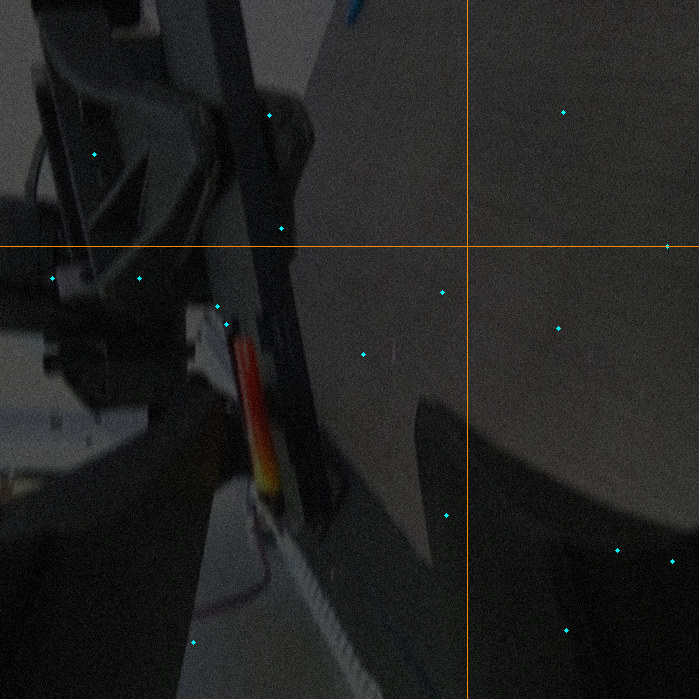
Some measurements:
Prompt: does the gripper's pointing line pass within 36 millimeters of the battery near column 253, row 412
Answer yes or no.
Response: Yes.

